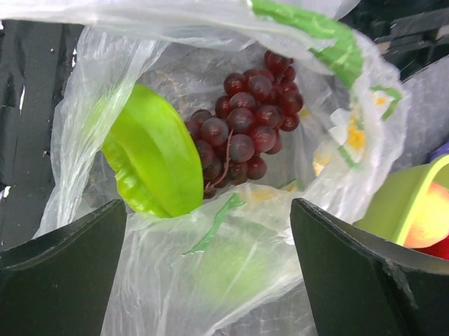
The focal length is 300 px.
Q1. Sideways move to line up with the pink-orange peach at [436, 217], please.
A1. Right: 22.5 centimetres

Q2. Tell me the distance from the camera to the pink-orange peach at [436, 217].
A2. About 29.8 centimetres

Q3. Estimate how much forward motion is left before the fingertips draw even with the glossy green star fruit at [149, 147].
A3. About 4.1 centimetres

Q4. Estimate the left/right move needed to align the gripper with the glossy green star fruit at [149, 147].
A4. Left: 3.5 centimetres

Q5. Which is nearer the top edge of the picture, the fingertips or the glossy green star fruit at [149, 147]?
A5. The glossy green star fruit at [149, 147]

